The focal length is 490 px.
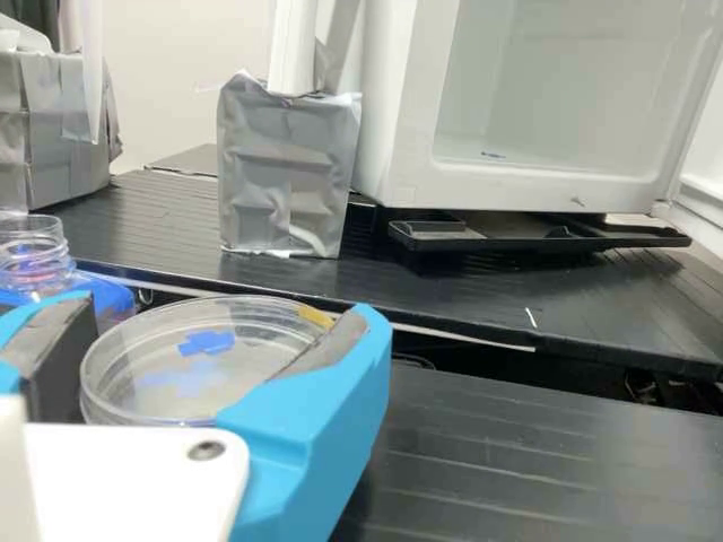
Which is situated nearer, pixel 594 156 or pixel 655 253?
pixel 655 253

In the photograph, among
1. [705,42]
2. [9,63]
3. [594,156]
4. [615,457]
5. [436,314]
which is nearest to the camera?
[615,457]

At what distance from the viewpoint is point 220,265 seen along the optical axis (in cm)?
34.1

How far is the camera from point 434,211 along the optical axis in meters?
0.422

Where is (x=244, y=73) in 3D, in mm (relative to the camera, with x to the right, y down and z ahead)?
(-79, -129, 324)

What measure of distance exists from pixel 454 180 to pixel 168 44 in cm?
98.4

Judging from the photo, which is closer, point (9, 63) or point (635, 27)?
point (9, 63)

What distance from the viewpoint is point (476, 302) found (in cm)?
33.4

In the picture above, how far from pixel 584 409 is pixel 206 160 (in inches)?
23.88

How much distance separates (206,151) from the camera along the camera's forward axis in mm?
755

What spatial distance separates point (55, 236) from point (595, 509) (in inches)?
11.34

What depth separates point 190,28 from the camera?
1097mm

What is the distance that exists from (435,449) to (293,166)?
23.4cm

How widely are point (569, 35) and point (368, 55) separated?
347 millimetres

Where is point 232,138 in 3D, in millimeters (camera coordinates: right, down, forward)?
(-92, -91, 338)

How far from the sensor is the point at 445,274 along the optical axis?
0.374 m

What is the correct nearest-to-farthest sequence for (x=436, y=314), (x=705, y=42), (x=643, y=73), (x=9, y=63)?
1. (x=436, y=314)
2. (x=9, y=63)
3. (x=705, y=42)
4. (x=643, y=73)

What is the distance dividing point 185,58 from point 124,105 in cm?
19.2

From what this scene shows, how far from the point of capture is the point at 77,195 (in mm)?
437

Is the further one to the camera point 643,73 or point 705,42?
point 643,73

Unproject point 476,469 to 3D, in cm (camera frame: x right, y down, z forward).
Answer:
(3.8, 6.9, 17.2)

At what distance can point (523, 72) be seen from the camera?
26.35 inches

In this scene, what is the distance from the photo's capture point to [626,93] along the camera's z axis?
532mm
